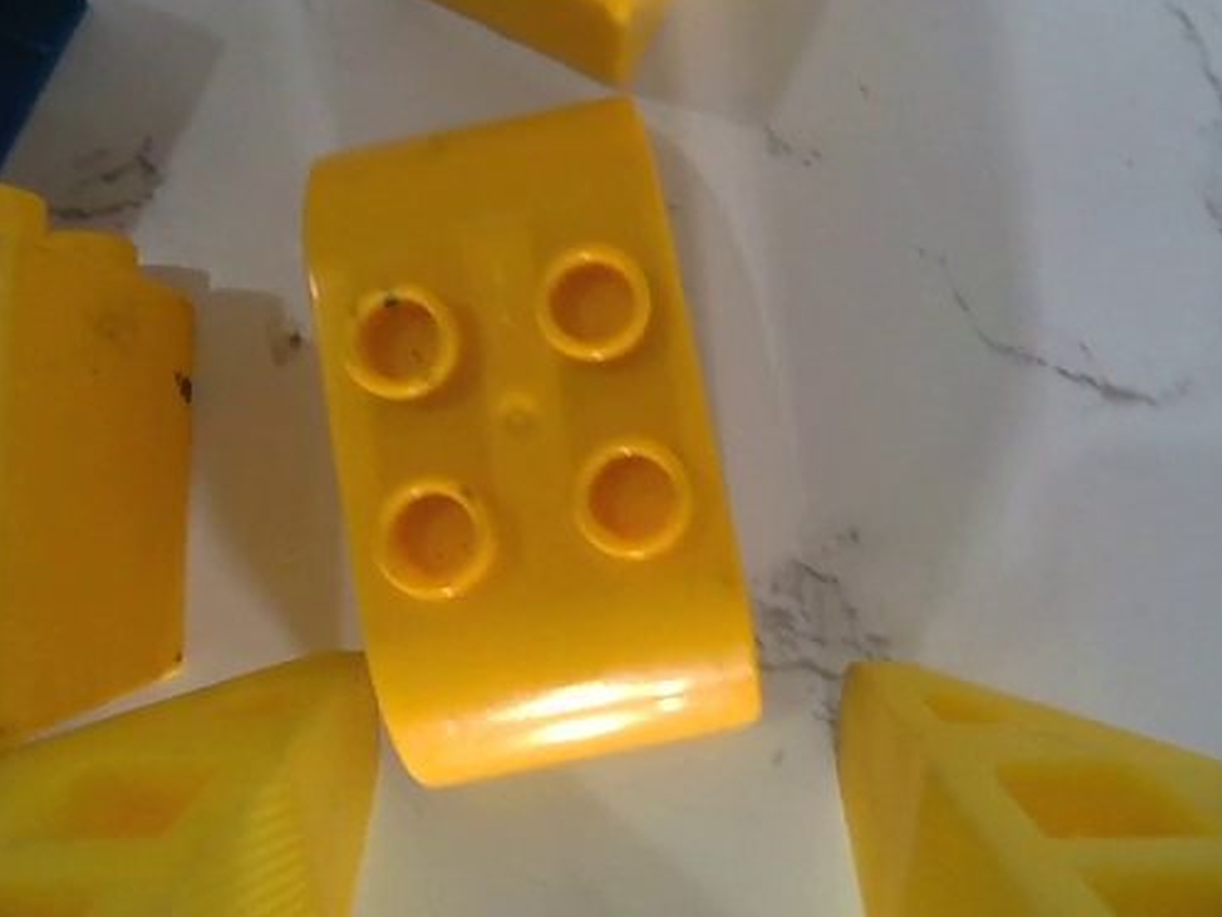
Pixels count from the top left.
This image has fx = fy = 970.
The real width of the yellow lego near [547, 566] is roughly 3.0 centimeters.
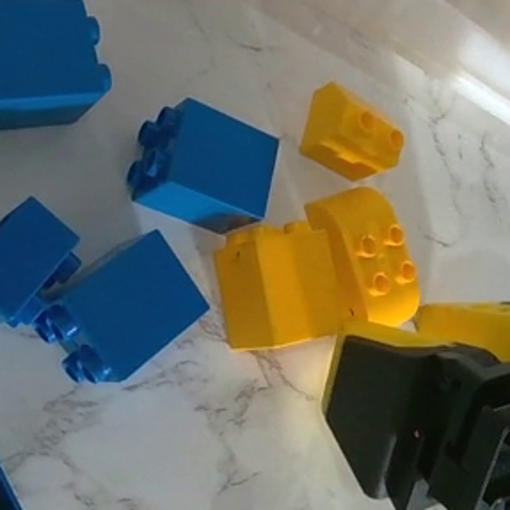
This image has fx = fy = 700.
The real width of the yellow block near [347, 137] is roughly 4.2 centimeters.
